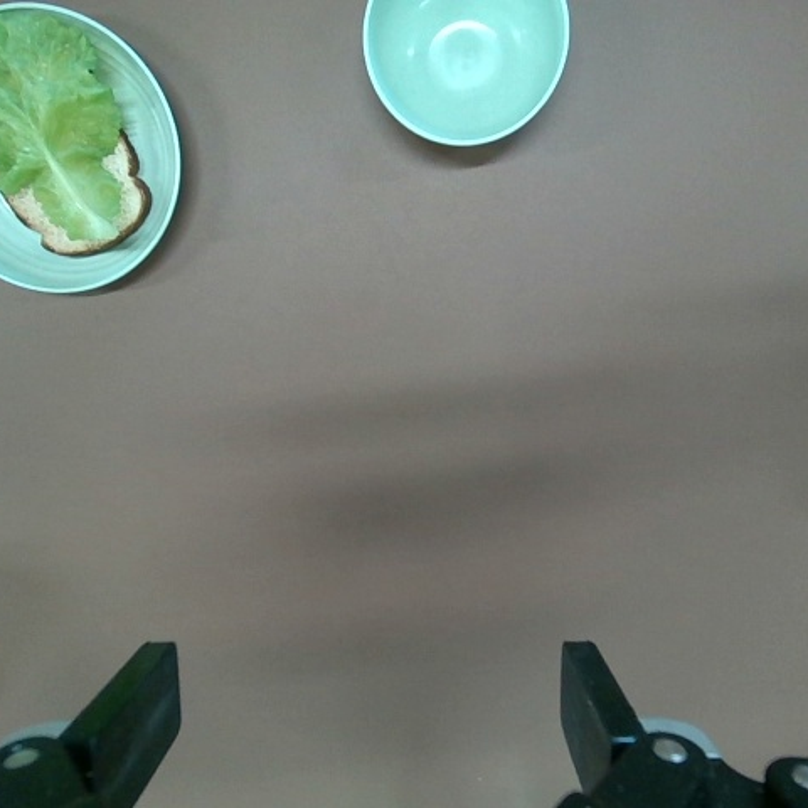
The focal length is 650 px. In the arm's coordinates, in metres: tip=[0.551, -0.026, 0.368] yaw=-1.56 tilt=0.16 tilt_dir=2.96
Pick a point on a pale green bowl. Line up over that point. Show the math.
Pale green bowl: at (465, 64)
Where the gripper would land: (414, 373)
Gap right in the image ≈ 0.041 m
Gap up in the image ≈ 0.227 m
Image right, in the arm's axes = (cos(yaw), sin(yaw)) = (cos(-1.56), sin(-1.56)) = (0.011, -1.000)
Image up, in the arm's axes = (-sin(yaw), cos(yaw)) = (1.000, 0.011)
Move = gap right × image right + gap up × image up = 0.041 × (0.011, -1.000) + 0.227 × (1.000, 0.011) = (0.227, -0.039) m
New position = tip + move = (0.551, -0.026) + (0.227, -0.039) = (0.778, -0.065) m
Distance to move = √(0.227² + (-0.039)²) = 0.230 m
Lined up before the move (within 0.02 m)? 0.230 ≥ 0.02, so no
